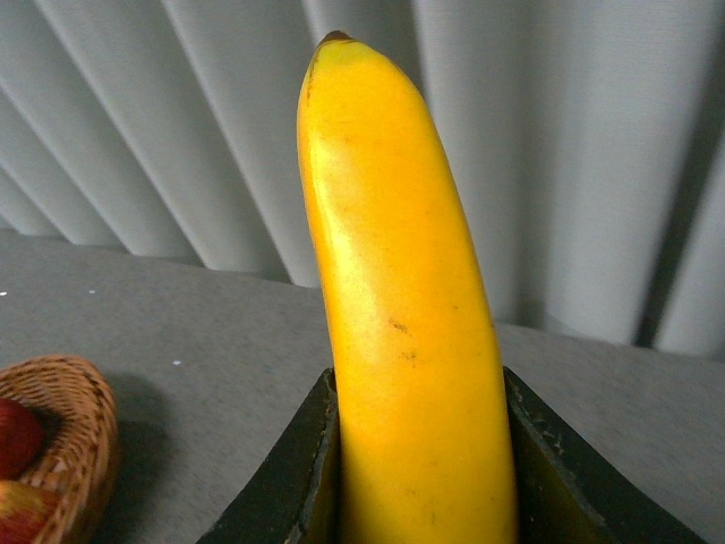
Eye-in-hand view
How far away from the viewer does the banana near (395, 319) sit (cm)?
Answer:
7.7
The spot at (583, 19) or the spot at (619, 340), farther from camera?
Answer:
spot at (619, 340)
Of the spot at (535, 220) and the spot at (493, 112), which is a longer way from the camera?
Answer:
spot at (535, 220)
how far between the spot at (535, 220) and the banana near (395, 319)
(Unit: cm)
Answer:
32.4
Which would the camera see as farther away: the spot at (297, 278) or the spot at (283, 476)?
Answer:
spot at (297, 278)
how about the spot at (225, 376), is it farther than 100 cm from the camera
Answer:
no
